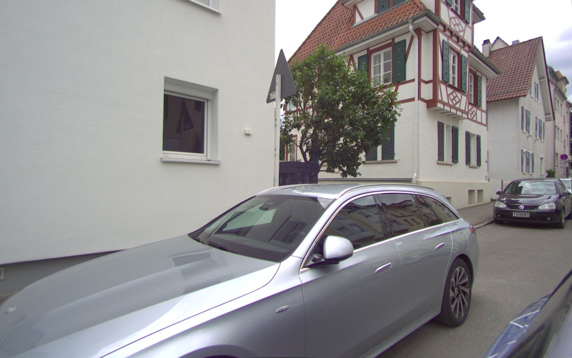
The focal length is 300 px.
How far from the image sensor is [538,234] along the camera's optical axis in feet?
25.6

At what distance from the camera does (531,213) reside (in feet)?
29.3

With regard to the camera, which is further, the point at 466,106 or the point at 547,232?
the point at 466,106

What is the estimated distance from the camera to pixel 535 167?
23.2 meters

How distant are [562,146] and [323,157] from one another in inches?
1457

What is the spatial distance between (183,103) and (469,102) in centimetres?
1358

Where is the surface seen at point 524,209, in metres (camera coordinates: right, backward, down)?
(7.38, -9.00, 0.99)

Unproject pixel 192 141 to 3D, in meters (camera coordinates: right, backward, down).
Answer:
(-1.67, -5.49, -0.60)

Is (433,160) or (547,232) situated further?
(433,160)

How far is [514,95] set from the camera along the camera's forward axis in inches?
803

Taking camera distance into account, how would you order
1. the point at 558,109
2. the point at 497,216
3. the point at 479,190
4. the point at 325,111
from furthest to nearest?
the point at 558,109 > the point at 479,190 > the point at 497,216 > the point at 325,111

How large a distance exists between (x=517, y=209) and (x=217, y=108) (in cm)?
950

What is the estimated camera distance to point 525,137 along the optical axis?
2118 cm

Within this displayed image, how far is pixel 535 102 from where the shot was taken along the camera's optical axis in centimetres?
2330

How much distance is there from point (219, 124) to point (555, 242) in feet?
26.2

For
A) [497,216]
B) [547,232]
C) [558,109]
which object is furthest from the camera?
[558,109]

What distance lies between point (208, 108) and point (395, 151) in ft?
28.4

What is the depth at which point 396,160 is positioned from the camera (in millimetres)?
11938

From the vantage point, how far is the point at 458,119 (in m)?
13.5

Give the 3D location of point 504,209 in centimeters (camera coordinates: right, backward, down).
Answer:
(715, -952, 106)

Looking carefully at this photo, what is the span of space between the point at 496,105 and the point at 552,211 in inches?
647

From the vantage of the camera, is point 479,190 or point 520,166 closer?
point 479,190

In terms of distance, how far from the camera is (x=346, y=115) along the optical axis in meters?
8.52
